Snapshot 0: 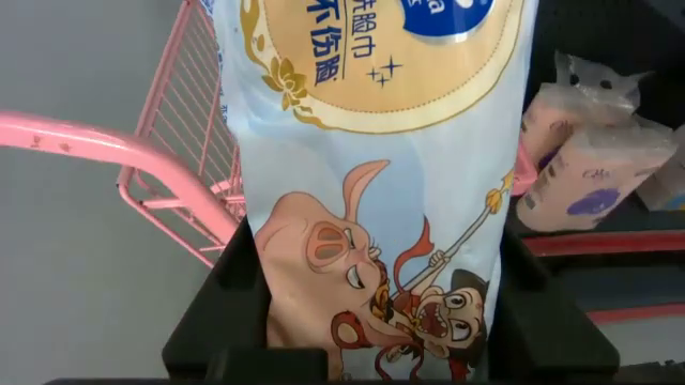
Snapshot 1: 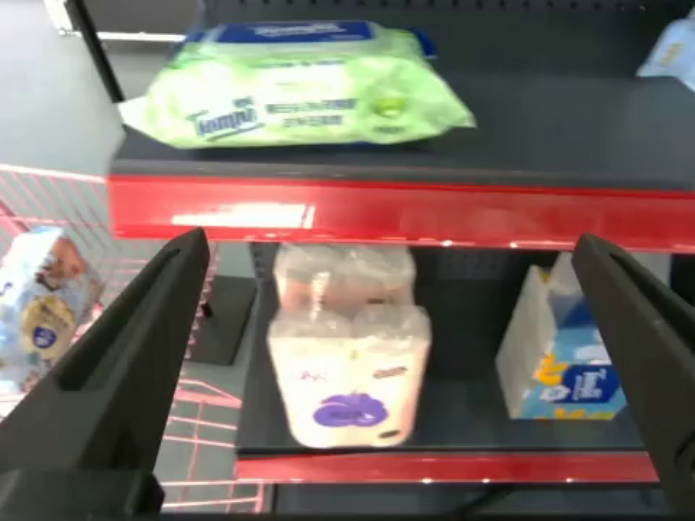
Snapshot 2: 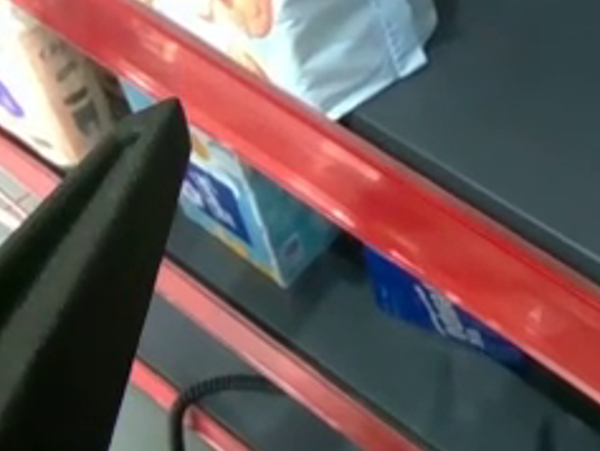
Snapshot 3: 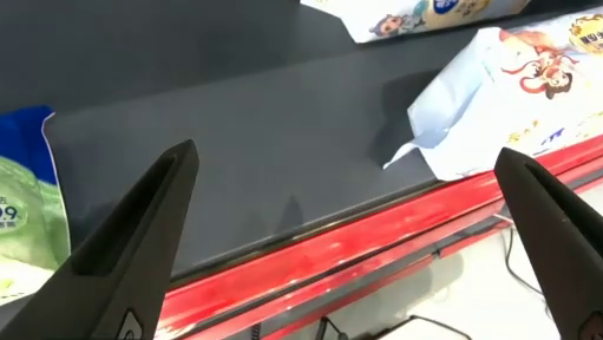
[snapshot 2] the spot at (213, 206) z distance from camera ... 0.73 metres
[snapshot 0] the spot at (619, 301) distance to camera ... 1.02 metres
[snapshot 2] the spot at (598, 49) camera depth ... 0.33 metres
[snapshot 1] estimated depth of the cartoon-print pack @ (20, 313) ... 0.54 metres
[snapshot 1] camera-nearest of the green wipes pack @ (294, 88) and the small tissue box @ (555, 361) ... The green wipes pack
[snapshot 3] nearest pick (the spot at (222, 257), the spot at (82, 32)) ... The spot at (222, 257)
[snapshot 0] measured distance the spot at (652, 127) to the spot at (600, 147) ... 0.12 metres
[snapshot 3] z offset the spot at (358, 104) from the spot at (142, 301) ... 0.23 metres
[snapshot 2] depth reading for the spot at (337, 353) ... 0.72 metres
